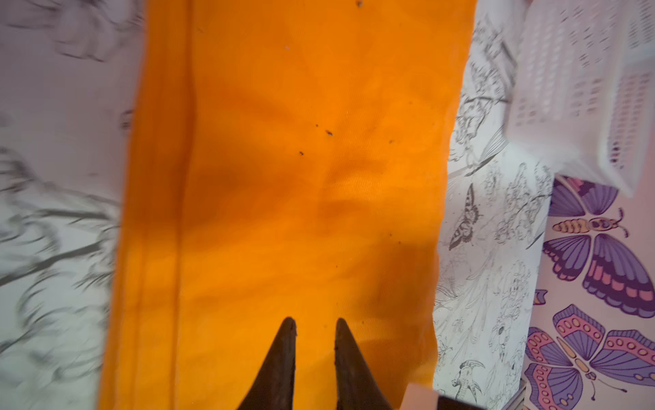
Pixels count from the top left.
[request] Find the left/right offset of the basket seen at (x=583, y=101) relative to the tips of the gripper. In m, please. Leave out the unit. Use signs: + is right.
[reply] +0.292
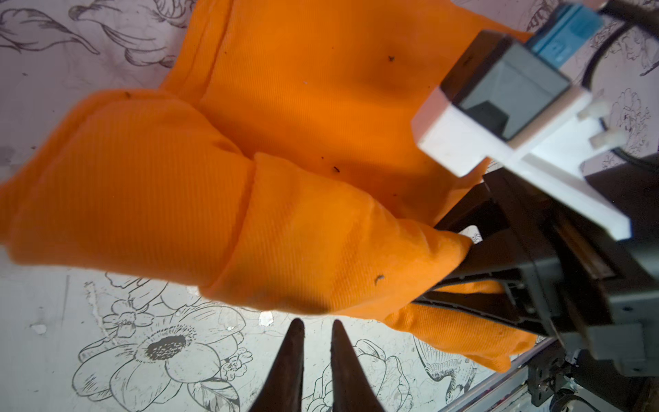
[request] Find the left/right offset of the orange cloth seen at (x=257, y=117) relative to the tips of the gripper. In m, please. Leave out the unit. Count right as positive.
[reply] -0.037
